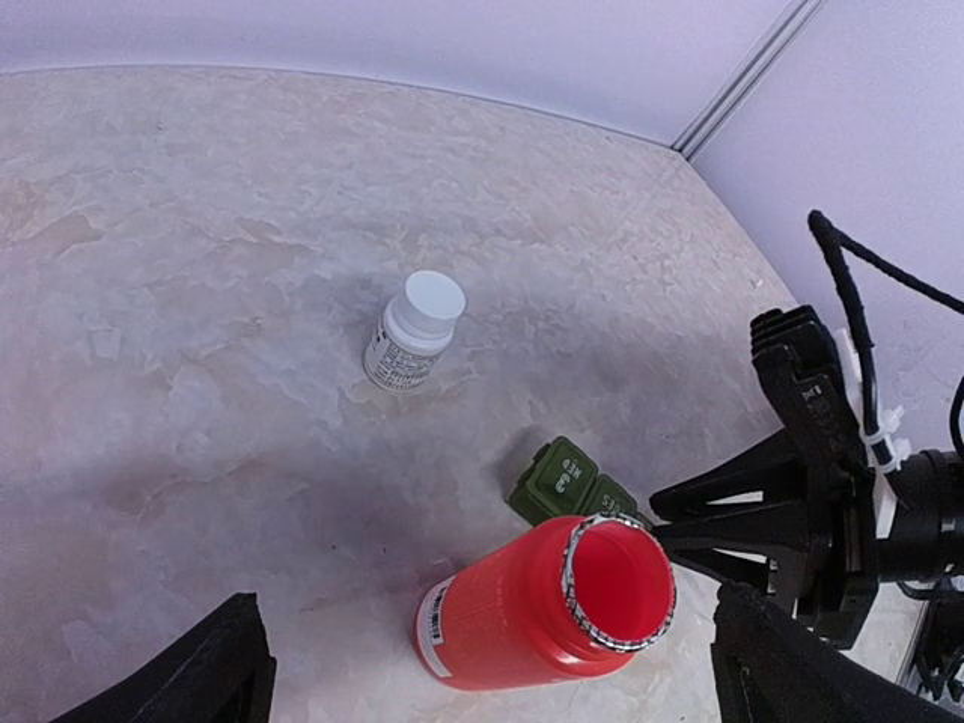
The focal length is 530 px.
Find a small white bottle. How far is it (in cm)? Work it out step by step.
Location: (416, 324)
Endpoints: (384, 312), (443, 351)
Apparent size = √((443 − 384)² + (351 − 312)²) = 71 px
Real size ≈ 3.2 cm
Depth = focal length × real size / apparent size = 530 × 3.2 / 71 = 23.9 cm
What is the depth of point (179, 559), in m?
0.17
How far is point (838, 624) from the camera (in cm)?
15.9
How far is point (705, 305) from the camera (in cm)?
48.6
